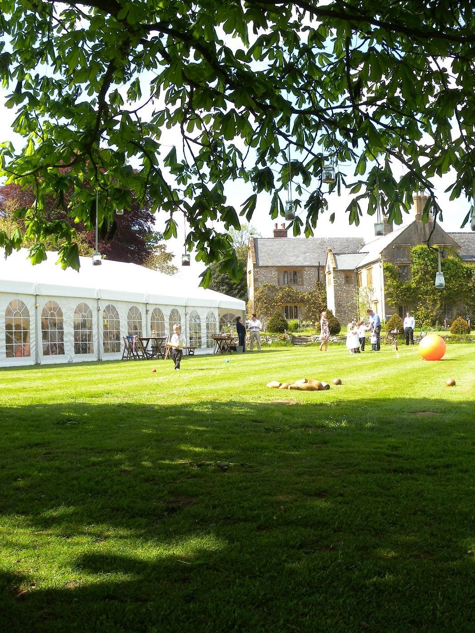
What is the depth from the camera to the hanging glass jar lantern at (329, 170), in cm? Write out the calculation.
Edge pixels: (330, 158), (330, 184)
Real span across the view ≈ 25.3 cm
Span in pixels = 184 − 158 = 26 px
Focal length ≈ 630 px
Distance from the camera = focal length × real span / span in pixels = 630 × 25.3 / 26 = 613.0 cm
